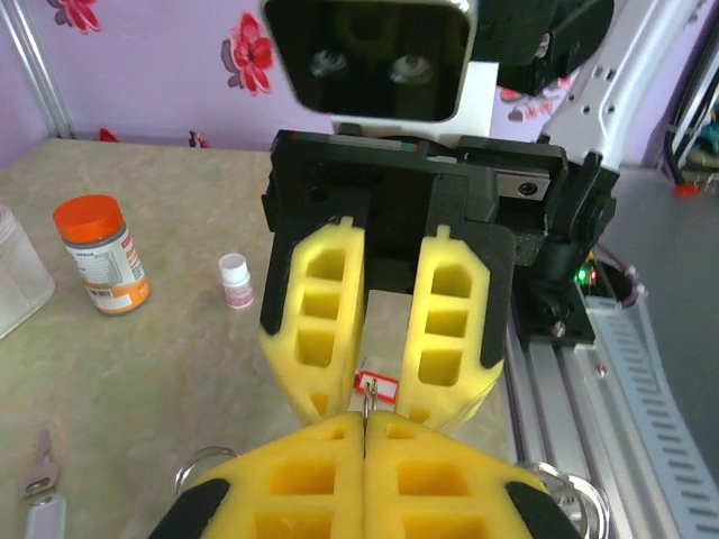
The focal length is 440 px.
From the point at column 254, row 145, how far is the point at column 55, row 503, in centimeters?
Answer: ~61 centimeters
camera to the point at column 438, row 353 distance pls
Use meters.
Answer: About 0.11 meters from the camera.
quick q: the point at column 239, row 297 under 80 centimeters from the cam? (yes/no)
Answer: Yes
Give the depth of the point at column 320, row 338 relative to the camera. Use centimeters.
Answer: That's 12 centimeters.
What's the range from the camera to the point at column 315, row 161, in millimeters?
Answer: 135 millimeters or so.
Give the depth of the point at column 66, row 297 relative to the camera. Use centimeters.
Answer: Close to 45 centimeters.
